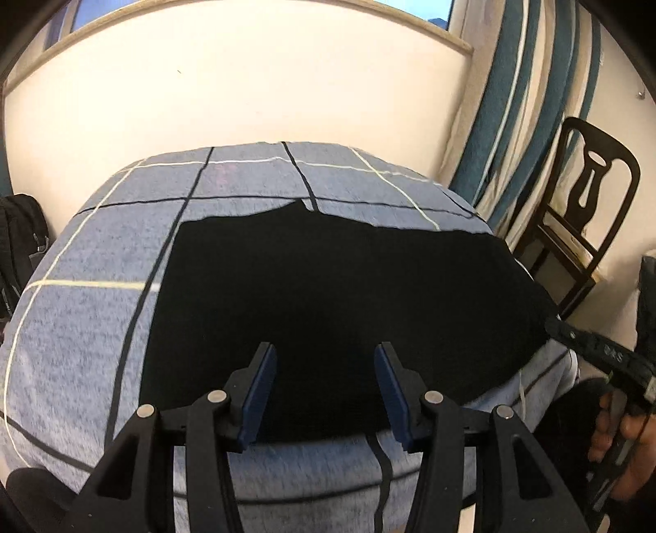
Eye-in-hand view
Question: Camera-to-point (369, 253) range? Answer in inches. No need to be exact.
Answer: 9

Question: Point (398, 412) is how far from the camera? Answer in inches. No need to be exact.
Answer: 3

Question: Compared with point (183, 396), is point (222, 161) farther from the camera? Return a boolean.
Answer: True

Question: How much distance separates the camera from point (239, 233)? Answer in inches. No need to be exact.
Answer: 9

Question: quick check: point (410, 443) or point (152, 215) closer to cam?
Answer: point (410, 443)

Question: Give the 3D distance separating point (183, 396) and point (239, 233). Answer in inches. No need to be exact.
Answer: 6

